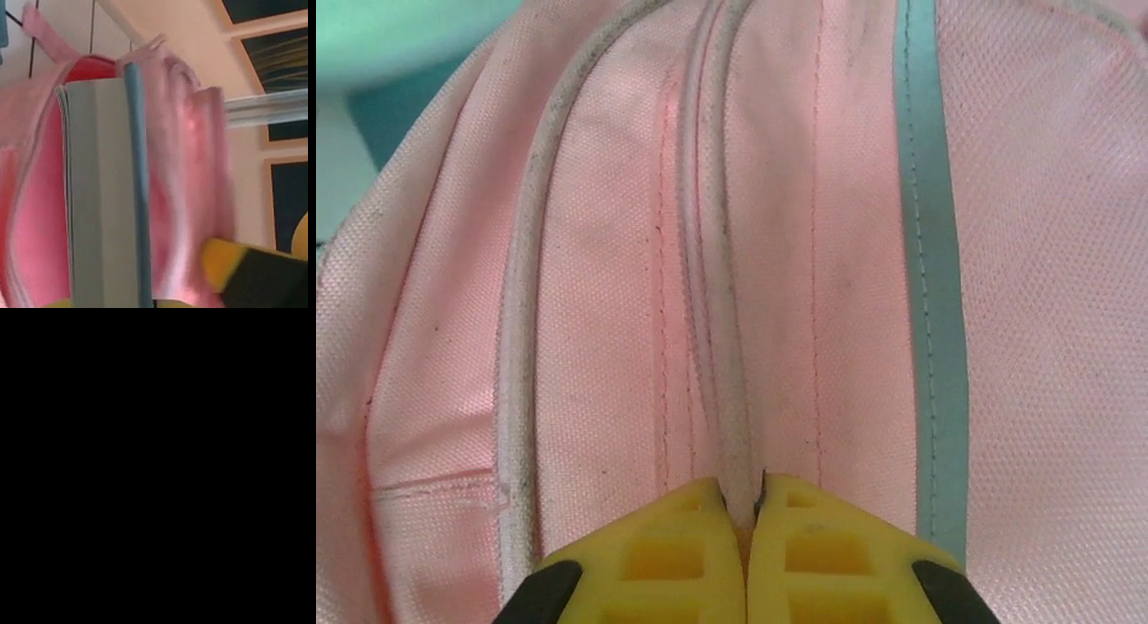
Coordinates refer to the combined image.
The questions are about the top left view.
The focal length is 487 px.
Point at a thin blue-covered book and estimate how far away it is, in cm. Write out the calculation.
Position in the image: (107, 198)
Edges: (70, 256), (149, 252)
Apparent size = sqrt((149 - 70)^2 + (256 - 252)^2) = 79 px
Actual size: about 1.1 cm
Distance from the camera = focal length * actual size / apparent size = 487 * 1.1 / 79 = 6.8 cm
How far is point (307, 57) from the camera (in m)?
0.73
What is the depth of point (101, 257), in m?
0.07
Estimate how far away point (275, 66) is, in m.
0.77
